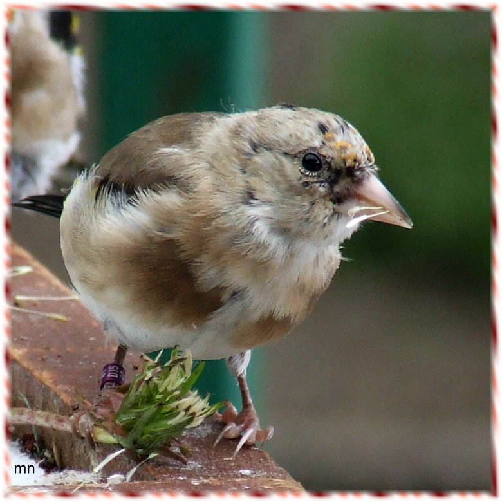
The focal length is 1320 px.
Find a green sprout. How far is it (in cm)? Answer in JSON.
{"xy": [161, 405], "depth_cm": 29.7}
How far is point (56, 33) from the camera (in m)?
0.421
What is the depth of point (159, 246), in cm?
30.7
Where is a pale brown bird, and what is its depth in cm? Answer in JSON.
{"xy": [217, 233], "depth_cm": 30.4}
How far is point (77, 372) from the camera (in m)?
0.331
